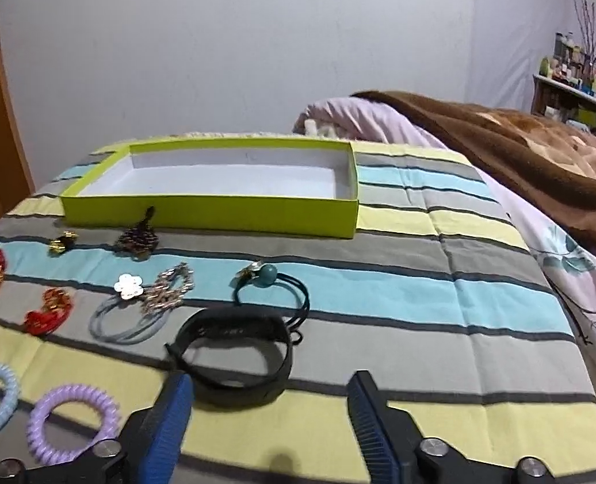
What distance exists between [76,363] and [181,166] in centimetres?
29.1

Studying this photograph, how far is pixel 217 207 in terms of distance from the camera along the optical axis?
27.6 cm

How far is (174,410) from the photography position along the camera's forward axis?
0.091 m

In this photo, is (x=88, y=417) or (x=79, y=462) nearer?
(x=79, y=462)

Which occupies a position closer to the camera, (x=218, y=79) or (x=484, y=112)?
(x=484, y=112)

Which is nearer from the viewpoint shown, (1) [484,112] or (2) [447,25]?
(1) [484,112]

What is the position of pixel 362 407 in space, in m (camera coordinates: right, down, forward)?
(0.021, 0.050, 0.100)

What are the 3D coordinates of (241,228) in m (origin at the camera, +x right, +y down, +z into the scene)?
(-0.045, -0.011, 0.286)

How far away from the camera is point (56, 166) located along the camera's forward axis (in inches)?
46.18

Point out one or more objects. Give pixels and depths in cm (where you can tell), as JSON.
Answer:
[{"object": "black wristband", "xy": [235, 361], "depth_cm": 17.9}, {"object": "bed", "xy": [442, 261], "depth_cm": 25.7}, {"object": "brown blanket", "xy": [586, 157]}, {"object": "green box", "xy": [211, 211], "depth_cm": 27.8}]

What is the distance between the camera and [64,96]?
3.459 feet

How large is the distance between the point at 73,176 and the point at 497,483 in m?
0.529

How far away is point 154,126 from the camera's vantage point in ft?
4.109

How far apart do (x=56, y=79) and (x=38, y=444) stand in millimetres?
1387

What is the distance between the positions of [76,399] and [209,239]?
0.162 m

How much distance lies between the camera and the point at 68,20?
909 mm

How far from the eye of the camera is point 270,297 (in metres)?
0.223

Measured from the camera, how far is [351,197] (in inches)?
12.76
